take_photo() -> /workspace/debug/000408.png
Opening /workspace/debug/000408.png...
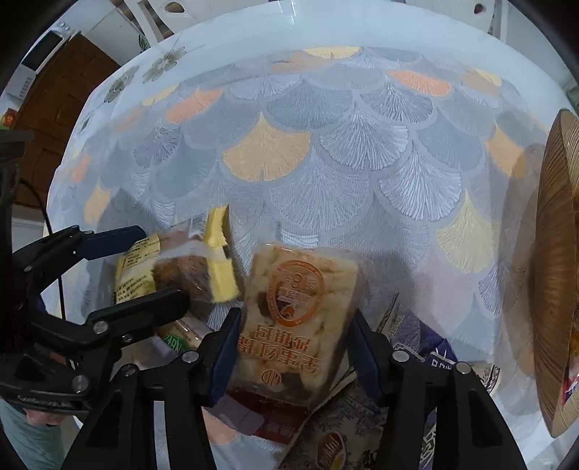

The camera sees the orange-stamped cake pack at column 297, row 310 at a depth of ninety-three millimetres.
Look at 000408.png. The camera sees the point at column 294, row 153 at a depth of one hundred twenty-nine millimetres.
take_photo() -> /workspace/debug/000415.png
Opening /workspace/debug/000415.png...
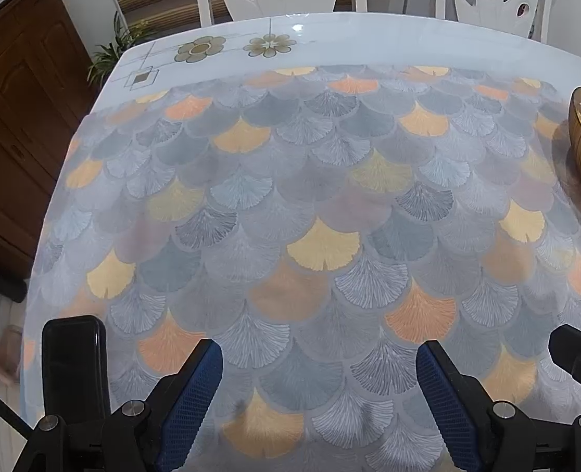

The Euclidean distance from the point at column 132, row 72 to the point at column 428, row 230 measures five hundred four millimetres.
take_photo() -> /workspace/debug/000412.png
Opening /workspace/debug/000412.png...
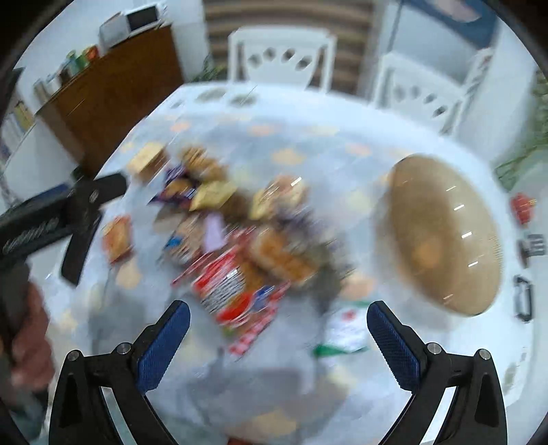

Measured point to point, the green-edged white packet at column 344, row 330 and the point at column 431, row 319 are one hundred forty-eight millimetres apart.
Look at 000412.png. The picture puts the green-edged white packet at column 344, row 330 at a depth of two hundred thirty-eight millimetres.
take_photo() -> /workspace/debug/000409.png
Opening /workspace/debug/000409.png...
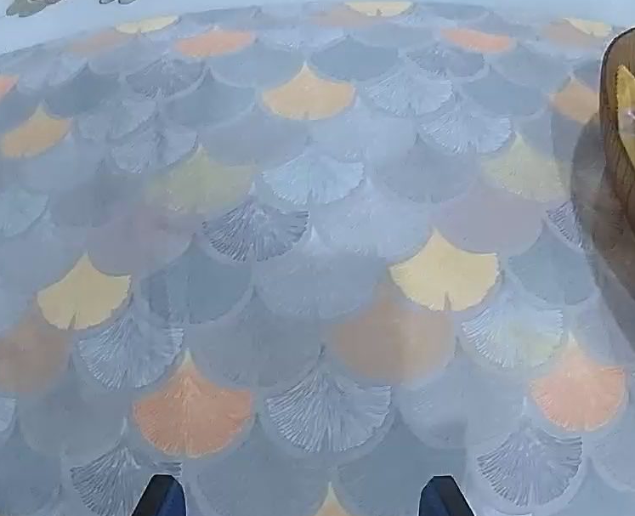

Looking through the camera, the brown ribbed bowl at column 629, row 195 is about two hundred twenty-seven millimetres away.
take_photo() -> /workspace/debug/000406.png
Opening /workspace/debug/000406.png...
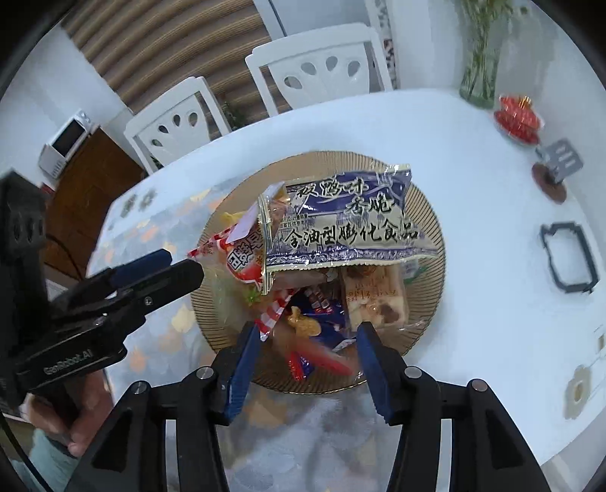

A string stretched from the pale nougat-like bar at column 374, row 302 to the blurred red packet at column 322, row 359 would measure seventy-three millimetres.
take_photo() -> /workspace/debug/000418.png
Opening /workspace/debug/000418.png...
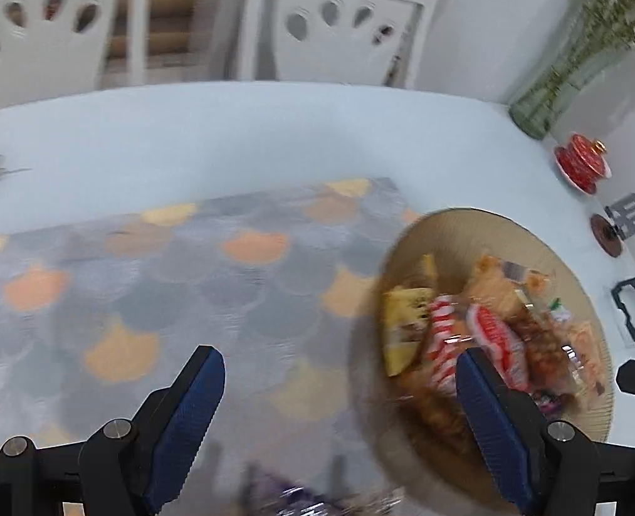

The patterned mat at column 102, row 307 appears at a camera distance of two hundred sixty-one millimetres.
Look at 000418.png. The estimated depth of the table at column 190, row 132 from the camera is three hundred ninety-five millimetres.
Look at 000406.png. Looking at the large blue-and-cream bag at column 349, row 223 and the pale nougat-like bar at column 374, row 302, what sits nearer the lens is the large blue-and-cream bag.
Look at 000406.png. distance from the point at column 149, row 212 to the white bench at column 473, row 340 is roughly six hundred eighty-six millimetres
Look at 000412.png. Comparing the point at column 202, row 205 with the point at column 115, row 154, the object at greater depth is the point at column 115, row 154.
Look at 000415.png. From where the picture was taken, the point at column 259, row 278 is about two hundred forty-four millimetres away.
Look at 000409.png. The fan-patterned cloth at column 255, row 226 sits two hundred eighty-three millimetres from the camera.
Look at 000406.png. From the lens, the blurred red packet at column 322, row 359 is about two hundred two millimetres away.
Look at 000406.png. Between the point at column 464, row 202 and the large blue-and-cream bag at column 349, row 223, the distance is two hundred forty-nine millimetres.
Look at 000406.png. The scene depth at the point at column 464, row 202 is two hundred seventy-two millimetres.
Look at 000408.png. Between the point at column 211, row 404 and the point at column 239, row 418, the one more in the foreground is the point at column 211, row 404.
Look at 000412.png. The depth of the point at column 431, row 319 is two hundred thirty-seven millimetres.
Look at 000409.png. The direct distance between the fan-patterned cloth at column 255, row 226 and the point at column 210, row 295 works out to forty-six millimetres.
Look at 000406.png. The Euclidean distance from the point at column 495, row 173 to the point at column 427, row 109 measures two hundred nine millimetres.
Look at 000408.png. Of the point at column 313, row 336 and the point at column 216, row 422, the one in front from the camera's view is the point at column 313, row 336.
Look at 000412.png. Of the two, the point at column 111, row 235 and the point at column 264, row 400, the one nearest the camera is the point at column 264, row 400.
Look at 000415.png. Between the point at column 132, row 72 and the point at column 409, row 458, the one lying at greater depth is the point at column 132, row 72.
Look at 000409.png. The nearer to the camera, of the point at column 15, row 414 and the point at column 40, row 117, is the point at column 15, row 414.
